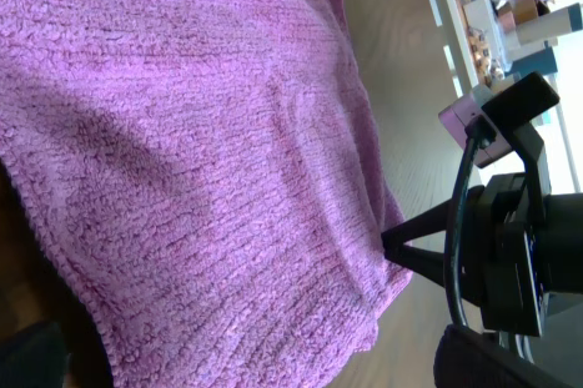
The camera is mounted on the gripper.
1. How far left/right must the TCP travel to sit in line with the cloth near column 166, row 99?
Measured sideways from the fingers, the position of the cloth near column 166, row 99 is 1.2 in to the left.
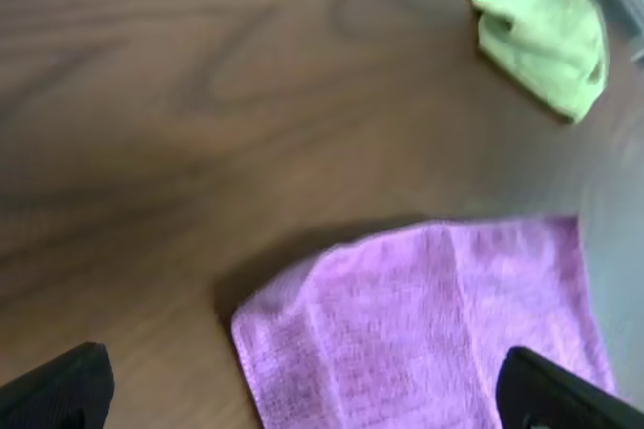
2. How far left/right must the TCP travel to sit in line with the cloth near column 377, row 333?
Measured sideways from the fingers, the position of the cloth near column 377, row 333 is 1.7 in to the right.
